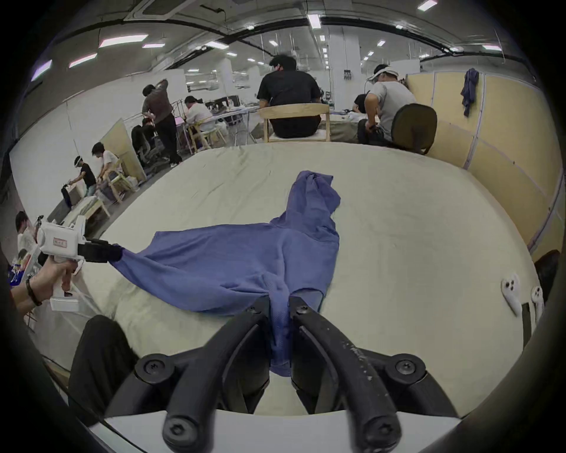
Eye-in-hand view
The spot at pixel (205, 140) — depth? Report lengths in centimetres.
269.9 cm
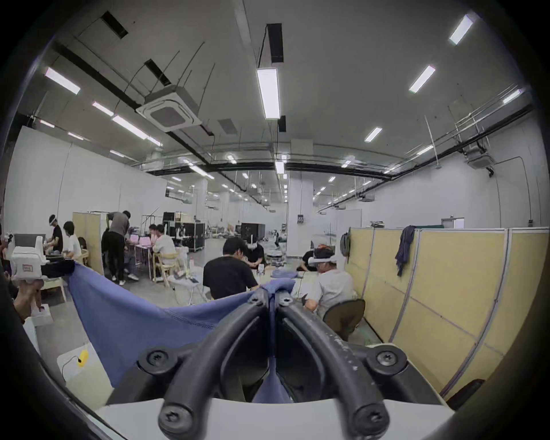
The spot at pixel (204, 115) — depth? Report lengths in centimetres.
489.4 cm
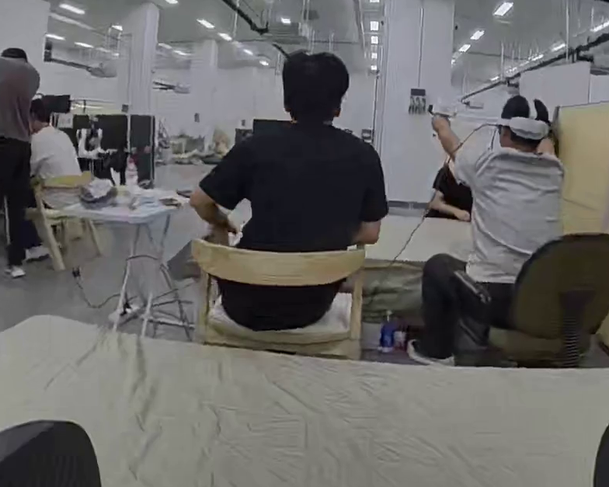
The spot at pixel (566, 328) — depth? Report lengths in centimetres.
123.7 cm
